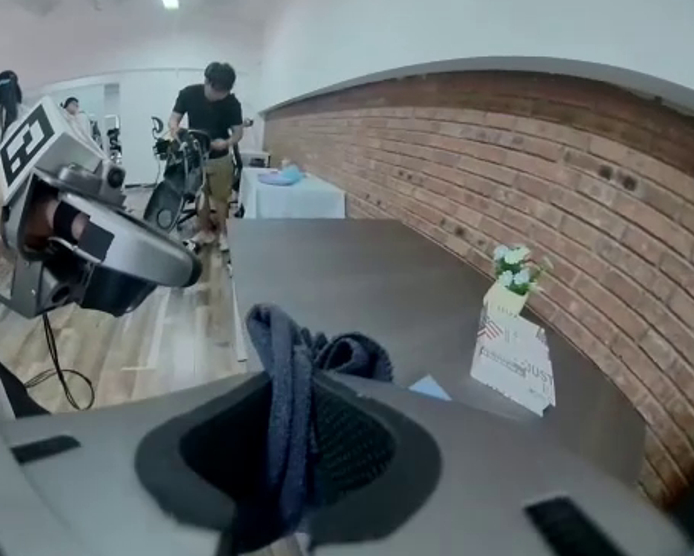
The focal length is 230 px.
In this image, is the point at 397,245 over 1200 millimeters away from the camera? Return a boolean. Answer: false
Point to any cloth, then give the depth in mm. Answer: 290,387, 94 millimeters
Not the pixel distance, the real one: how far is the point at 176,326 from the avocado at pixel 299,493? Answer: not visible
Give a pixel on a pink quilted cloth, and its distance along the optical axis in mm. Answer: can't see any pink quilted cloth
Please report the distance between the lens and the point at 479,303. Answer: 627 millimeters
